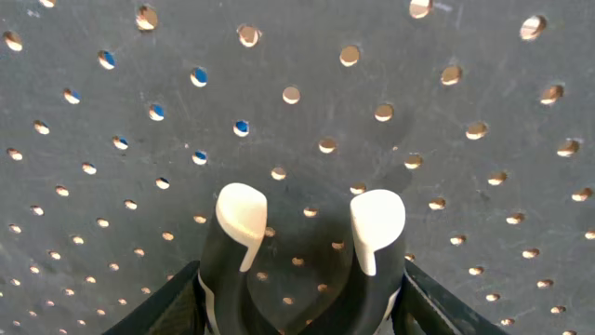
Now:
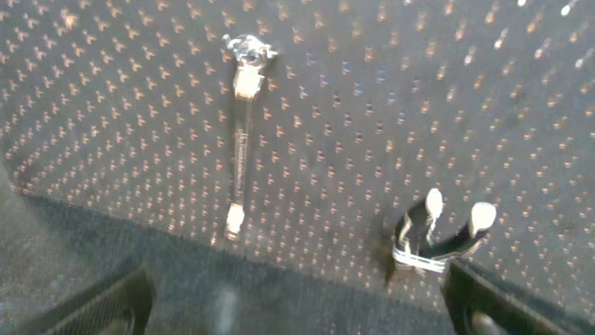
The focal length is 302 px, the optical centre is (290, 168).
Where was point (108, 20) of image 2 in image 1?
out of view
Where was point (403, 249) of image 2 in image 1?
out of view
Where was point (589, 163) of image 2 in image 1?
[570, 264]
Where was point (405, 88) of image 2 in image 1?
[141, 126]
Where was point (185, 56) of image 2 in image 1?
out of view
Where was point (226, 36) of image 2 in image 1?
out of view
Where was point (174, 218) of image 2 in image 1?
out of view
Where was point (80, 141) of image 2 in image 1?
out of view
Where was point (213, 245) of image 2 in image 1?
out of view
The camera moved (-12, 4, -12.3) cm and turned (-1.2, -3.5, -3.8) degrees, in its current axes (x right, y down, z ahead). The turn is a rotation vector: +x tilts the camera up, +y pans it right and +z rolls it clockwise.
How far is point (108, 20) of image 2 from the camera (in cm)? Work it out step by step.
Match in image 1: out of view, so can't triangulate
Depth by eye ~ 23.2 cm
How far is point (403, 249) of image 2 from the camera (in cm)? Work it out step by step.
Match in image 1: out of view, so can't triangulate
Depth by eye ~ 25.5 cm
